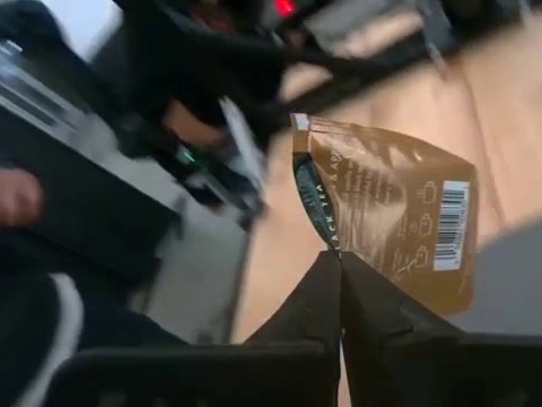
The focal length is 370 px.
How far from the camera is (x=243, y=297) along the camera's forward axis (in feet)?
1.642

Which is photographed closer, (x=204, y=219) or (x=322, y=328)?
(x=322, y=328)

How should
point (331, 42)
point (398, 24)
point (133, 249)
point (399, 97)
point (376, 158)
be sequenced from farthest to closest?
point (133, 249) → point (331, 42) → point (398, 24) → point (399, 97) → point (376, 158)

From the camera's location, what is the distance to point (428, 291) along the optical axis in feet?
0.402

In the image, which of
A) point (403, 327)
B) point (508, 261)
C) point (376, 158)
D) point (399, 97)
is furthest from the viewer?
point (399, 97)

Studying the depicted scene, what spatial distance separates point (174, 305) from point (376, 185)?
7.387 feet

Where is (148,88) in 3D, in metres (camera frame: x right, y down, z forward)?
(-0.336, -0.317, 1.040)

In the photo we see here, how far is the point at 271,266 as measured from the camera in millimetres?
496

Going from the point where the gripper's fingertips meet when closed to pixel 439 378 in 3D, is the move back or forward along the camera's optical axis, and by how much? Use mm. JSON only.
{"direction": "back", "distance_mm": 65}

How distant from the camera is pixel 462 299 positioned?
0.127m

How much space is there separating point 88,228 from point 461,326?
7.452 feet

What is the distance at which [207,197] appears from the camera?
4.910 feet

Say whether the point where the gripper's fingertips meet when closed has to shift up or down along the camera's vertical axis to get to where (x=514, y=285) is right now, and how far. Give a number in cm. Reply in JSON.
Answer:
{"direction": "down", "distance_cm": 4.7}

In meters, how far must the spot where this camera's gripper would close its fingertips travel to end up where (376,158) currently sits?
0.037

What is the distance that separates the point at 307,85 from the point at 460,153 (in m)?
0.350

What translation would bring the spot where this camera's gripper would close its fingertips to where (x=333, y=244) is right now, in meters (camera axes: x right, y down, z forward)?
(-0.001, -0.007, 0.002)

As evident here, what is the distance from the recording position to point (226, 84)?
23.70 inches

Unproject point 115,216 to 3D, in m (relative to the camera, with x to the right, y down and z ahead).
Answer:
(-0.961, 0.081, 2.360)

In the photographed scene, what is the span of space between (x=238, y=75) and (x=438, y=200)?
22.03 inches

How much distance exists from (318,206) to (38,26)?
716 mm

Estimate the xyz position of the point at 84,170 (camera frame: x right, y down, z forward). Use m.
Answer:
(-1.109, -0.199, 2.273)

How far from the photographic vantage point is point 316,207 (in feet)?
0.364

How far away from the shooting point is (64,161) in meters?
2.201

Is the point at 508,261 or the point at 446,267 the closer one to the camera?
the point at 446,267

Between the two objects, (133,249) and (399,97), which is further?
(133,249)

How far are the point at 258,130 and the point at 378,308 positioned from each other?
2.030 ft

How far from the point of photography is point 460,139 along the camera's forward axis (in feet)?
1.285
